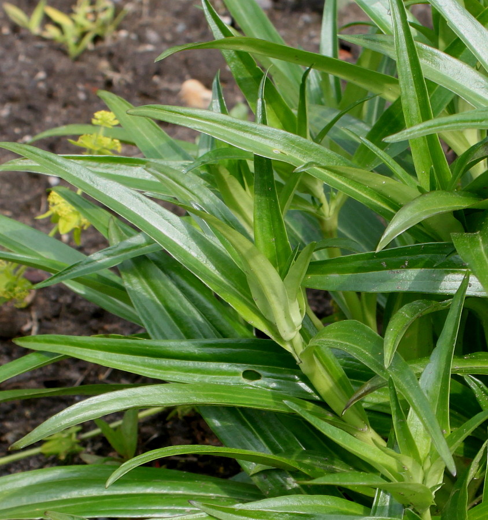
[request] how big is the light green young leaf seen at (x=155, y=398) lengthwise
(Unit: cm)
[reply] I'd put the light green young leaf seen at (x=155, y=398) at 13.0 cm.
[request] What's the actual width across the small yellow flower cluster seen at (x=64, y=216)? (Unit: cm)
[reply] Probably around 2.3 cm.
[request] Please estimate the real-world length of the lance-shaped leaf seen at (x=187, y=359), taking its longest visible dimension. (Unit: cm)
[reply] around 14.9 cm
